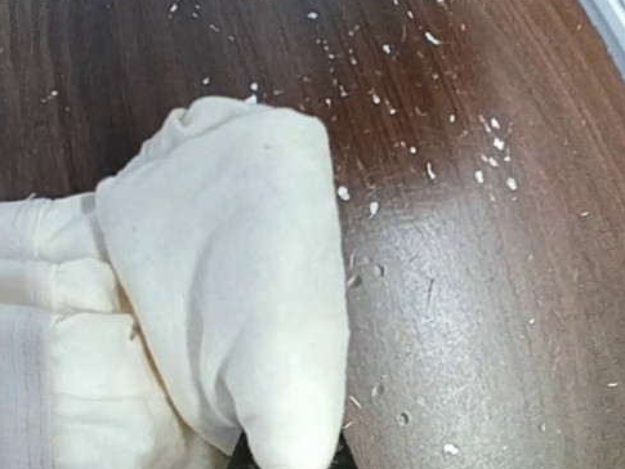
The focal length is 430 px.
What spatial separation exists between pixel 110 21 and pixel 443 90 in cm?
12.1

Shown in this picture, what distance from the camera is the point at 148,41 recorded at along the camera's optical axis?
0.424 ft

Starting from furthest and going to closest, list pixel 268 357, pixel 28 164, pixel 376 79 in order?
pixel 376 79 > pixel 28 164 > pixel 268 357

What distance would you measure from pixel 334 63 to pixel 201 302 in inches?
3.78

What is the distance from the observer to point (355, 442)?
0.110 metres

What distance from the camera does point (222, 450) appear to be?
88mm

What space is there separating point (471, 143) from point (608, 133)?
7.8 centimetres

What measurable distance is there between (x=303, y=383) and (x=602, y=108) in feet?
0.581

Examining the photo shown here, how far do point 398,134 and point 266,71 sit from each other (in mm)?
48

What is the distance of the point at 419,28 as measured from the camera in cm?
15.0

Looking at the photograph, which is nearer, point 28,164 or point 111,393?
point 111,393

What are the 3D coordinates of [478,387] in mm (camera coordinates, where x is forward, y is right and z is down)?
(120, 51, 46)

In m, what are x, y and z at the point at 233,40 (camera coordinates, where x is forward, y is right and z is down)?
(0.134, -0.026, -0.065)

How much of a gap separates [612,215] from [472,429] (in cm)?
10.1

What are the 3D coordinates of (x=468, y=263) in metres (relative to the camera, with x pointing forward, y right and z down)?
(0.129, 0.048, 0.009)

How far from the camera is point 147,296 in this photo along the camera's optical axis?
0.274 feet

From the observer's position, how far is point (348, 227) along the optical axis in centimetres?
12.5

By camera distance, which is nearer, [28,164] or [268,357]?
[268,357]

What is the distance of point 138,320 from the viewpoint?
8.6 cm

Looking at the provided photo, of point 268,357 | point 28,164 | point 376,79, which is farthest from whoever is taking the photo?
point 376,79

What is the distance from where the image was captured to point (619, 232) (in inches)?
5.67

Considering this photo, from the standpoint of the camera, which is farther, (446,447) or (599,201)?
(599,201)

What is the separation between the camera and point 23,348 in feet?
0.247
